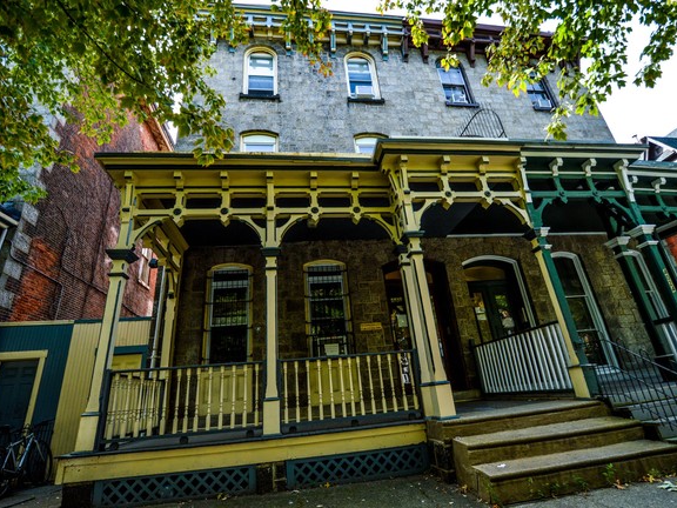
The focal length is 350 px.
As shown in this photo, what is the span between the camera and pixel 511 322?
8203mm

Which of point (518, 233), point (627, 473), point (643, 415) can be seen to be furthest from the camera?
point (518, 233)

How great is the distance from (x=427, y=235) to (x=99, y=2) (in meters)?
6.78

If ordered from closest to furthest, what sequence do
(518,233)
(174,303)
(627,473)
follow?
(627,473)
(174,303)
(518,233)

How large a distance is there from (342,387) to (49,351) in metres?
7.10

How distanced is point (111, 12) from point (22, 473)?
778 centimetres

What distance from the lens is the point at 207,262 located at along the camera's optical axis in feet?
25.5

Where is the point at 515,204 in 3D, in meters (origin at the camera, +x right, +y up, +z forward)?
(3.36, 0.95, 6.56)

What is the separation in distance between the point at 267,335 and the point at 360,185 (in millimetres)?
3070

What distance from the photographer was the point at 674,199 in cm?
759

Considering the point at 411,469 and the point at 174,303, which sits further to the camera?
the point at 174,303

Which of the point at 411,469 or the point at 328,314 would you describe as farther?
the point at 328,314

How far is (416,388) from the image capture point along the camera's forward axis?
533 cm

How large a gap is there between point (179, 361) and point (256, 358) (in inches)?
58.6

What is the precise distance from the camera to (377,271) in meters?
7.93

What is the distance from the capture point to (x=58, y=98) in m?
7.47

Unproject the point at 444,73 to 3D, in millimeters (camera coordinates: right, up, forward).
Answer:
(3304, 5584, 10784)

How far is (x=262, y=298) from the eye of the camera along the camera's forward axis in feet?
24.9

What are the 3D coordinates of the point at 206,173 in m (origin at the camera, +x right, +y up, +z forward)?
(-2.20, 1.35, 5.95)

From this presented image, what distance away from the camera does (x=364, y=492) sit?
4.26 m

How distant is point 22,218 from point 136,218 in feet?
15.1

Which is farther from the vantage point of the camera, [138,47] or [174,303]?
[174,303]

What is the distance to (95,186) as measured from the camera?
1110cm
